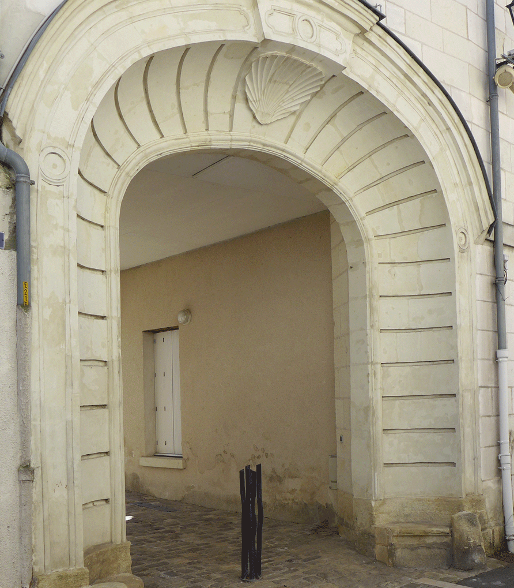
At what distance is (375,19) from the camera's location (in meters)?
4.97

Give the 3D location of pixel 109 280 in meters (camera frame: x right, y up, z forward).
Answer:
(-0.90, 0.08, 4.08)

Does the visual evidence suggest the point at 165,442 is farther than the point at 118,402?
Yes

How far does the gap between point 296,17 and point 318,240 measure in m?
3.03

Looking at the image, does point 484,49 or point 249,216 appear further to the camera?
point 249,216

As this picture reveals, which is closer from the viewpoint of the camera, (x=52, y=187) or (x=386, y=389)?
(x=52, y=187)

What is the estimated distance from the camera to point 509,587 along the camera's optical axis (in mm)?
4693

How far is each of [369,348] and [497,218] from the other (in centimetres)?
168

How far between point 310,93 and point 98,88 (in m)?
1.91

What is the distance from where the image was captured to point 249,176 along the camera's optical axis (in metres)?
6.34

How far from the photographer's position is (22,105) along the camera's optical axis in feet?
11.3

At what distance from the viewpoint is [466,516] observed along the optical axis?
5.27 m

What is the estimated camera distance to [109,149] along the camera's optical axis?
4273 millimetres

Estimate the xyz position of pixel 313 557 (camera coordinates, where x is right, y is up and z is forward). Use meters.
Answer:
(0.47, -2.19, 5.59)

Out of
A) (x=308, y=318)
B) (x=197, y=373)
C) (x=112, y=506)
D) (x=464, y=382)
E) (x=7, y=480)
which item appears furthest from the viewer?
(x=197, y=373)

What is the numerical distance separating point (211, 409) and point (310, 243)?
2.60m

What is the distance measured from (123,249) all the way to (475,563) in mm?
5901

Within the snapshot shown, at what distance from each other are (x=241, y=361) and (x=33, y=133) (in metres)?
5.04

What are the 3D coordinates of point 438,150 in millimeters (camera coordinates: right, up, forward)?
(1515, 1195, 5564)

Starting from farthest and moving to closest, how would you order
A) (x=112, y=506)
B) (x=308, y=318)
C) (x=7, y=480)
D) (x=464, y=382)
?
(x=308, y=318)
(x=464, y=382)
(x=112, y=506)
(x=7, y=480)

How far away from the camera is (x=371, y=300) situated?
5.62 meters

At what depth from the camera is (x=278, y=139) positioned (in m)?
5.23

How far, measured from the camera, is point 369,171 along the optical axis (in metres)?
5.70
